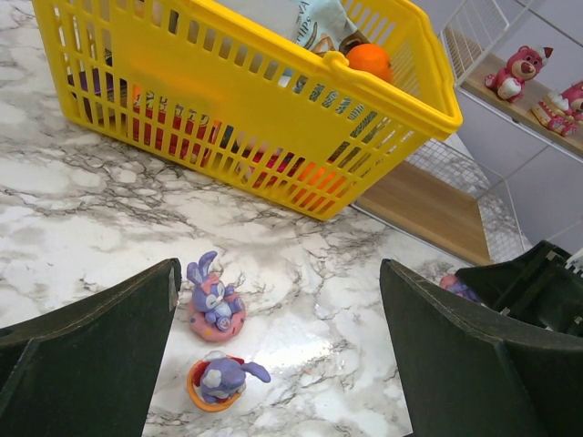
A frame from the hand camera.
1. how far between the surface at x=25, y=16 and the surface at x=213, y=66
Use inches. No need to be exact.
around 15 in
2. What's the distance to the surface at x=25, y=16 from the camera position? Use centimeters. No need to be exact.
around 52 cm
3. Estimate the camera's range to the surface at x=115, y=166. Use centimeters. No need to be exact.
around 45 cm
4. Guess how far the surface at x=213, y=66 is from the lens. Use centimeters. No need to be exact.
around 35 cm
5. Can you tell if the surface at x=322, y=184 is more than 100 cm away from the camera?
no
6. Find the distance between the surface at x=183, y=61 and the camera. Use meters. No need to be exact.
around 0.35 m
